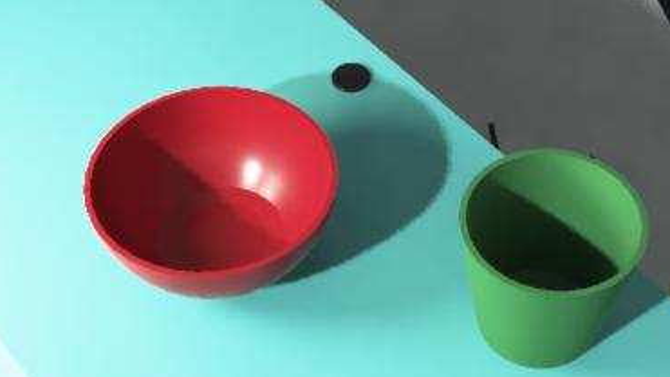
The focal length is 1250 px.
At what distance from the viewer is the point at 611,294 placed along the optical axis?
1.706ft

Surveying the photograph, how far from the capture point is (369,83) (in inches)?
27.25

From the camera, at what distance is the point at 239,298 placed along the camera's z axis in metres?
0.602

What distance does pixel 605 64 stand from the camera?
1024 mm

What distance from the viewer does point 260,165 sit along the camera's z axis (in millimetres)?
636

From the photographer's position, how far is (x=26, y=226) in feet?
2.082

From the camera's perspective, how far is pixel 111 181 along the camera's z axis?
60.8cm
